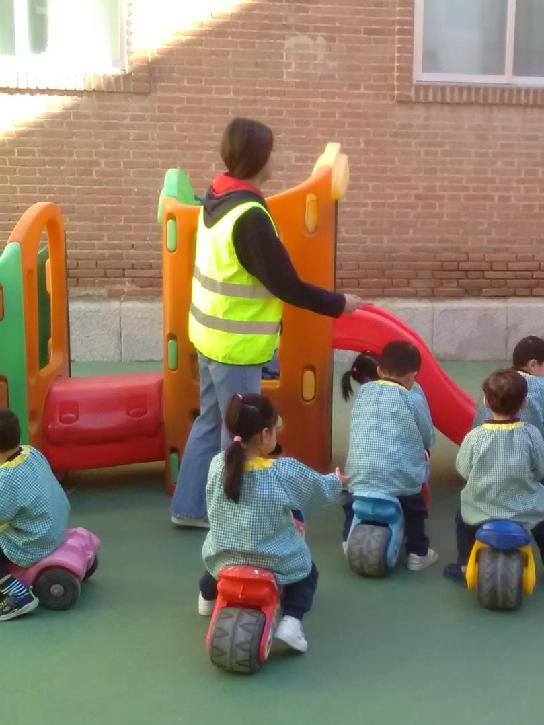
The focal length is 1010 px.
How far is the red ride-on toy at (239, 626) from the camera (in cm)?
372.1
